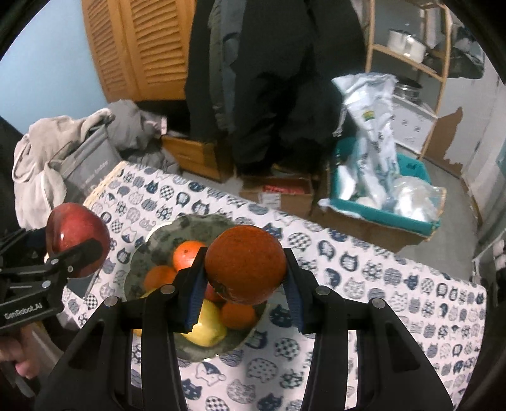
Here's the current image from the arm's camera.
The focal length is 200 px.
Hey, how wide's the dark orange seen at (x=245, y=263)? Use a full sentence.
To grasp the dark orange seen at (x=245, y=263), the gripper must open about 41 millimeters.
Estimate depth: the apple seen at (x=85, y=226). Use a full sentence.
The apple seen at (x=85, y=226) has a depth from the camera of 120 millimeters.
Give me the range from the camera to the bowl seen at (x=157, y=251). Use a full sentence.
The camera's distance to the bowl seen at (x=157, y=251) comes out to 352 millimeters.
